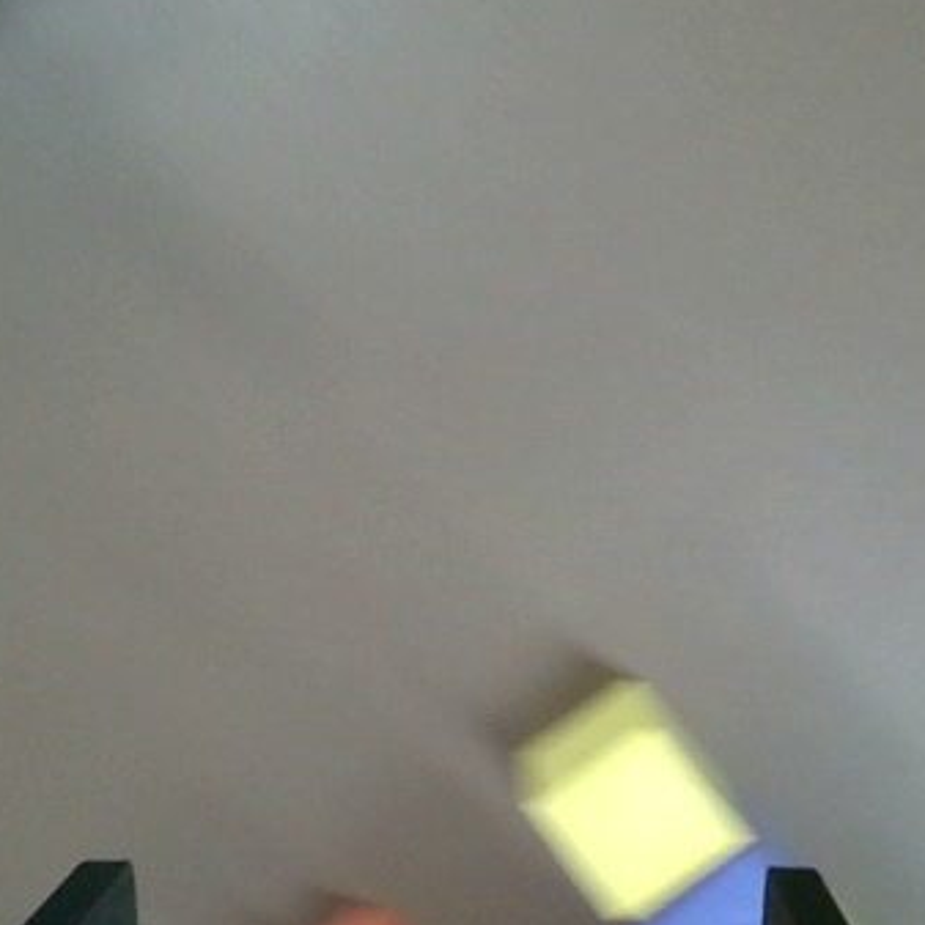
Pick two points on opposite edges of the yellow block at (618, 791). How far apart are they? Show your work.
Real size ≈ 9.1 cm
Edge pixels: (565, 719), (688, 887)
Apparent size = sqrt((688 - 565)^2 + (887 - 719)^2) = 208 px
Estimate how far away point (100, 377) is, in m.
0.454
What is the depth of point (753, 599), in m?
0.472
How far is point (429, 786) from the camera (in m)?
0.489
